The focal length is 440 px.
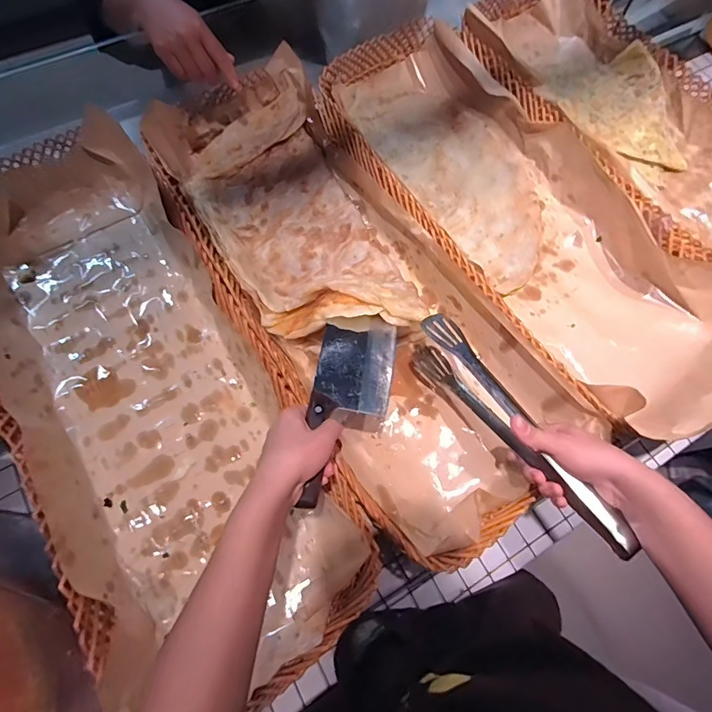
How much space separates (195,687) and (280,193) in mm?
658

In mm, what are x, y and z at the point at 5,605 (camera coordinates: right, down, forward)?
(-390, 278, 488)

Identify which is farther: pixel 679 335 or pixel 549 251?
pixel 549 251

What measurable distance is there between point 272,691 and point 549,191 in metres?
0.840

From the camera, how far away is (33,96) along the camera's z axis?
77.7 centimetres

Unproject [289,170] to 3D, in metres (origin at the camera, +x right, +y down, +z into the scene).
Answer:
(-0.113, -0.319, 0.751)

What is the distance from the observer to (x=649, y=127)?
83.1cm

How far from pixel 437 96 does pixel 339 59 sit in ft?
0.654

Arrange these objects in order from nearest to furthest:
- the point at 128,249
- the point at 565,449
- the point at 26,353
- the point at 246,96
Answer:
the point at 565,449
the point at 26,353
the point at 128,249
the point at 246,96

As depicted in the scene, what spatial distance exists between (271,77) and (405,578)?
32.42 inches

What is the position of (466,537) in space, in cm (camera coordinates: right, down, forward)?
(12.4, 20.5, 49.2)

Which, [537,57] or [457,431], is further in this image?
[537,57]

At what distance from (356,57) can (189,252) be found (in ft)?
1.609

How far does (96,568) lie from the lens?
50.4 cm

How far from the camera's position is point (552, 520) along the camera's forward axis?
635 mm

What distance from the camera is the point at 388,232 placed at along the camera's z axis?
2.362 ft

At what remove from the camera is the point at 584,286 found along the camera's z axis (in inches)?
28.01

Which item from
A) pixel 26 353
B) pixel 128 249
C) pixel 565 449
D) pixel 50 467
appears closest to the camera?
pixel 565 449

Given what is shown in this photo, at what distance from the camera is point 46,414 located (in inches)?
22.33

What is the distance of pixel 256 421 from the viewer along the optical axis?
0.619 m

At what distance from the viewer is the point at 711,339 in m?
0.635

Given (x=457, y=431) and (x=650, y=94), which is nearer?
(x=457, y=431)

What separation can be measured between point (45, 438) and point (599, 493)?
634 millimetres
